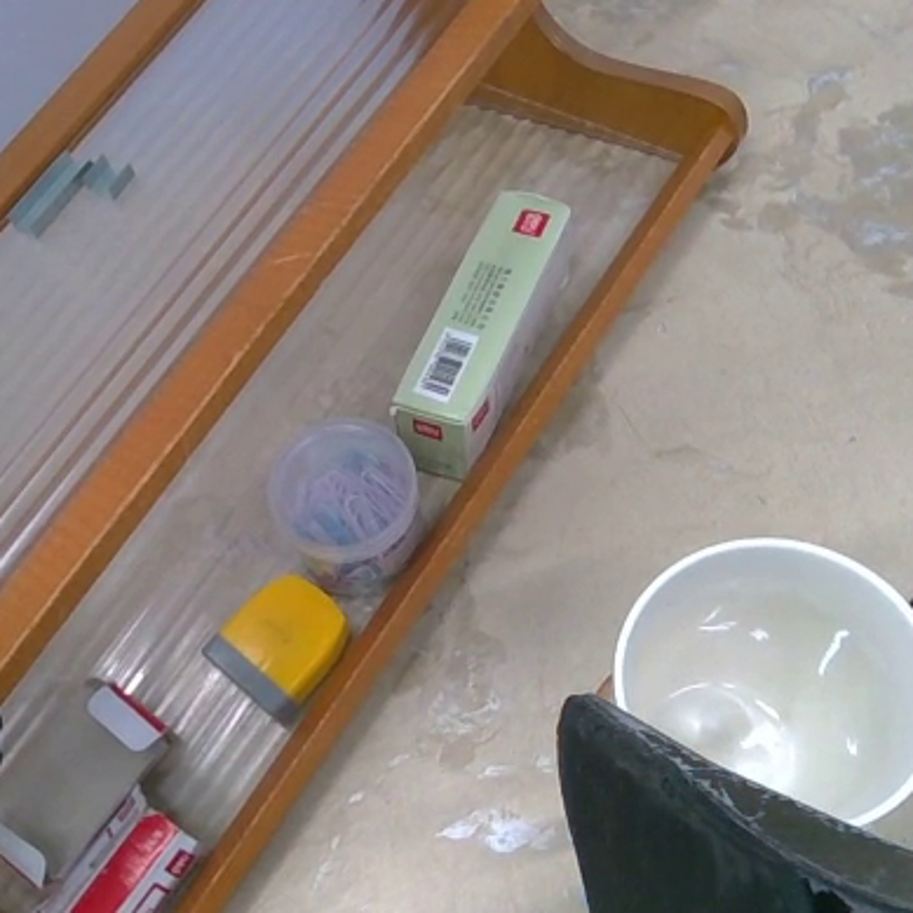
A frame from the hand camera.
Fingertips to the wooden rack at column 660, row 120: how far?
roughly 412 mm
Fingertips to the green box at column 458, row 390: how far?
roughly 243 mm
